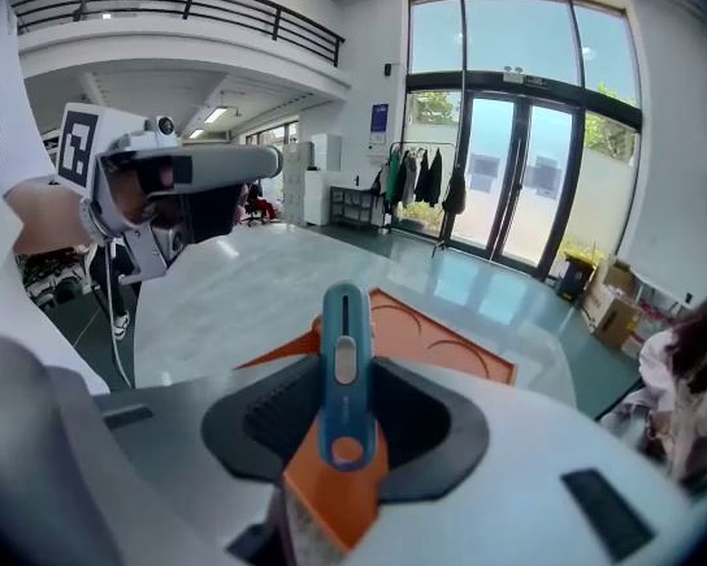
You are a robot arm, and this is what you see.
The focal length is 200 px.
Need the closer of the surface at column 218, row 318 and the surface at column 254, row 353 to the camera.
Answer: The surface at column 254, row 353 is the nearer one.
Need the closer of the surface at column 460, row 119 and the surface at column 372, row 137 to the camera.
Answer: The surface at column 460, row 119 is the nearer one.
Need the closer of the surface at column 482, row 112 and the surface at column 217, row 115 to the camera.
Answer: The surface at column 482, row 112 is the nearer one.
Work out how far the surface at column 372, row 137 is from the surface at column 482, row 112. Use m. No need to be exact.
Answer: Around 1.7 m, point to point.
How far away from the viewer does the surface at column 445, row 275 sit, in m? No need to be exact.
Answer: Somewhere near 2.3 m.
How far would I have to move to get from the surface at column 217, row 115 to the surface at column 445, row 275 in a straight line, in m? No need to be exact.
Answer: Around 5.0 m, point to point.
